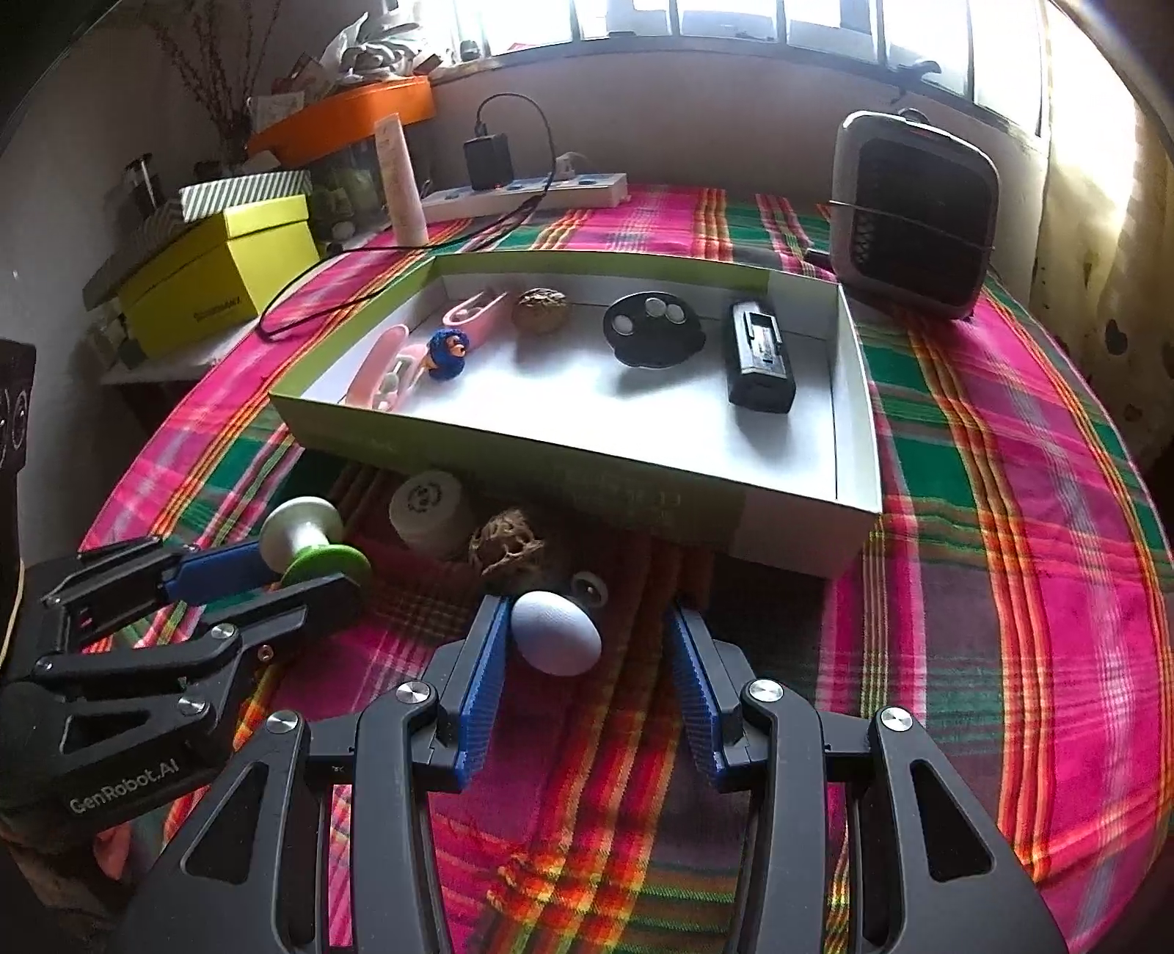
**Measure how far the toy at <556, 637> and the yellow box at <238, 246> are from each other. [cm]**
~48.2 centimetres

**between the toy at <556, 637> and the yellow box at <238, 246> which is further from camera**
the yellow box

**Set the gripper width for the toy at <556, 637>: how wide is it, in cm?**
~2.4 centimetres

